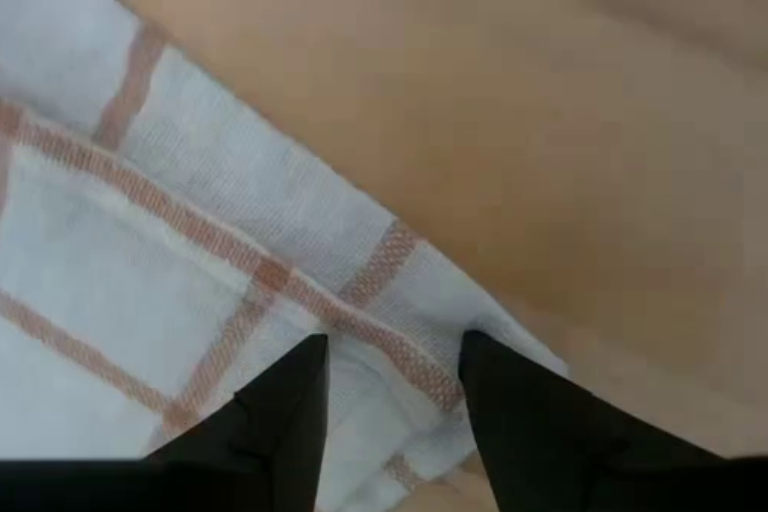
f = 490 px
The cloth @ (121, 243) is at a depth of eleven centimetres.
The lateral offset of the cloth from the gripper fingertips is six centimetres left.
